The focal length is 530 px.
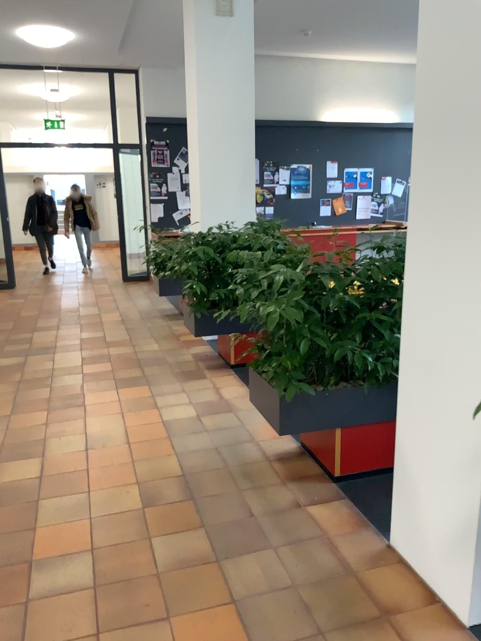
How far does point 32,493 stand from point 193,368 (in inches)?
80.3

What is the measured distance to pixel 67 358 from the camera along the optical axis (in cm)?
491

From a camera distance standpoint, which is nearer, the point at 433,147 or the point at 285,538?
the point at 433,147

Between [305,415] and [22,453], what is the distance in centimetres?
175

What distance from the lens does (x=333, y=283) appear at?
2.70m

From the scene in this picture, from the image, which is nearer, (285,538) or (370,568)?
(370,568)

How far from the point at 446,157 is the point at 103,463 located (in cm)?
239

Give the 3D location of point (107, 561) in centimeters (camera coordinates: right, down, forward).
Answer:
(-55, 104, 225)

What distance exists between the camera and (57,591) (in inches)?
82.0

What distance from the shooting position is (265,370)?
8.84 feet

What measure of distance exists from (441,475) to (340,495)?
868 mm

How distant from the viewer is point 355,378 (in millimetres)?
2820

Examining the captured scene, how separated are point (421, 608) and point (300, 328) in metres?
1.24

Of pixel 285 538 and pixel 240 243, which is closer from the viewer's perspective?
pixel 285 538

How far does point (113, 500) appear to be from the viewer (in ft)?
8.81

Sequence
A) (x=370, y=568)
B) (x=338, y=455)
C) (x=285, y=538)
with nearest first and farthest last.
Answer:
(x=370, y=568) < (x=285, y=538) < (x=338, y=455)

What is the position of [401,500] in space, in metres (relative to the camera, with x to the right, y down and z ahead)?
(0.67, 0.78, 2.21)

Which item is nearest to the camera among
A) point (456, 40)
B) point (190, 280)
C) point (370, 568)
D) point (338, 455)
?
point (456, 40)

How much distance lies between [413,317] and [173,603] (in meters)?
1.41

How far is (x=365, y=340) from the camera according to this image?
2.83m

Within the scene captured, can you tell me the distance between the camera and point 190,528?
246cm

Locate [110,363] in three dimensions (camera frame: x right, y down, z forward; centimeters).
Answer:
(-115, 44, 475)

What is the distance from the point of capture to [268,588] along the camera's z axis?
2.07 meters
